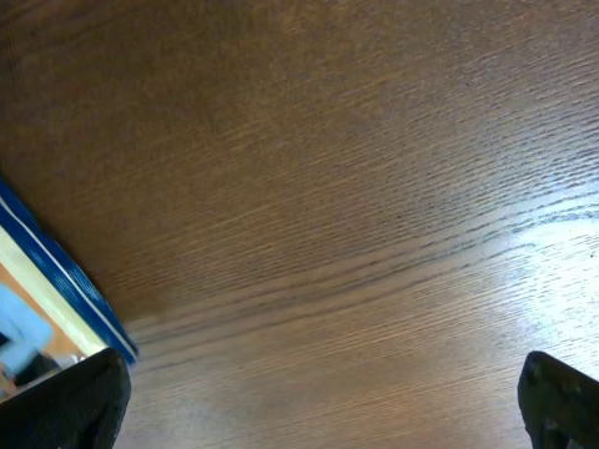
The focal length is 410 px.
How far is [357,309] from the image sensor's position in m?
0.219

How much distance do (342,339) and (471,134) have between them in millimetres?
128

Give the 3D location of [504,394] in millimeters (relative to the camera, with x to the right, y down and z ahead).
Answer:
(123, 102, 235)

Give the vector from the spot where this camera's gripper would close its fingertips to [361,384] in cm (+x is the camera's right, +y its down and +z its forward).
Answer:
(3.2, 6.1, 14.4)

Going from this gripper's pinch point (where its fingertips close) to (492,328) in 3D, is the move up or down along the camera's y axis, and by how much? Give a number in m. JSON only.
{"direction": "down", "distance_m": 0.023}

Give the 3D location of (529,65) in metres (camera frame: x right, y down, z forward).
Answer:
(0.098, -0.068, 0.166)

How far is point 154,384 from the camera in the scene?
250 millimetres

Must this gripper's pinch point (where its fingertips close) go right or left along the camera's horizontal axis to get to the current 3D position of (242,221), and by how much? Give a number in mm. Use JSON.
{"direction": "left", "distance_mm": 33}

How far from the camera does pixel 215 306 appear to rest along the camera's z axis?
0.225m

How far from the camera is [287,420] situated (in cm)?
25.4

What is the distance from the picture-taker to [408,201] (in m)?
0.194

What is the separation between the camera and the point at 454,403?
0.789 ft

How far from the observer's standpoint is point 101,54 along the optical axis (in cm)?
17.9

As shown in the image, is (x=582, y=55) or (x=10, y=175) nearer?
(x=582, y=55)

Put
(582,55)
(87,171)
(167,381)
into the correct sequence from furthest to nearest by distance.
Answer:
(167,381), (87,171), (582,55)

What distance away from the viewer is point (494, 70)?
168 millimetres

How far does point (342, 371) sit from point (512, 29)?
0.193 meters

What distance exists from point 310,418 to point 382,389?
0.050 meters

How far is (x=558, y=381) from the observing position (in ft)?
0.254

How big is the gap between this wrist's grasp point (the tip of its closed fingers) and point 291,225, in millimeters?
114

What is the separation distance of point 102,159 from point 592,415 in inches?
8.07

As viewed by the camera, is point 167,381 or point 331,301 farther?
point 167,381

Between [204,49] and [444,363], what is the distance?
0.207m

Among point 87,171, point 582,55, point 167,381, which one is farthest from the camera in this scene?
point 167,381

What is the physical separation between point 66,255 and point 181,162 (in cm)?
8.2

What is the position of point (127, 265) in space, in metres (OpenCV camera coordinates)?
(-0.091, 0.021, 0.219)
